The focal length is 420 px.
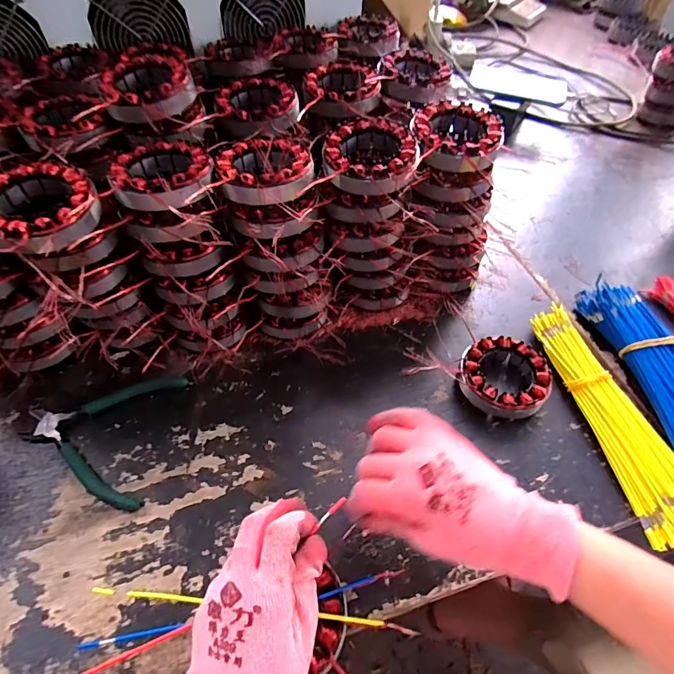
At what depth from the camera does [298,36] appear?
22.97 inches

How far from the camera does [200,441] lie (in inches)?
15.90

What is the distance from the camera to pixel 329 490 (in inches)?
14.75

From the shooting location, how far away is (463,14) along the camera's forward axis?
1095 millimetres

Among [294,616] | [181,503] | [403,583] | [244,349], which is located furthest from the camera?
[244,349]

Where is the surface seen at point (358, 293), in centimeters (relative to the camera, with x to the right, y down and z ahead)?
(2.4, -5.1, 49.0)

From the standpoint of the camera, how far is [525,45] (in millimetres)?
1037

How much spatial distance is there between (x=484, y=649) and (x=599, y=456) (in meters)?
0.537

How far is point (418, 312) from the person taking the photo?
1.660 ft

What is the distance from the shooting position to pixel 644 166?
28.49 inches

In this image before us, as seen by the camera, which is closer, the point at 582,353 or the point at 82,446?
the point at 82,446

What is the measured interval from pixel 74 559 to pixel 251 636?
0.191 meters

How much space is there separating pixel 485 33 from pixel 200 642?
131.8 cm

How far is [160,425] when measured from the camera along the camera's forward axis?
0.414 meters

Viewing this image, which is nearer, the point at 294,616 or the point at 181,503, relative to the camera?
the point at 294,616

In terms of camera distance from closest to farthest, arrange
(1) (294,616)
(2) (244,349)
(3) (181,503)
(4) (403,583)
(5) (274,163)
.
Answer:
(1) (294,616) → (4) (403,583) → (3) (181,503) → (5) (274,163) → (2) (244,349)

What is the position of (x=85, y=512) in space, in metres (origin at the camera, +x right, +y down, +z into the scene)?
(-0.214, 0.149, 0.359)

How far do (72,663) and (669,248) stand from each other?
2.641ft

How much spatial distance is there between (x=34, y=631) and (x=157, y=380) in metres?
0.220

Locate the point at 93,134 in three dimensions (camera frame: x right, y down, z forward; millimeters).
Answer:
(-233, -194, 404)

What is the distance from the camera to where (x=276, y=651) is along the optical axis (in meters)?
0.234

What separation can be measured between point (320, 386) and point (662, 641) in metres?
0.313
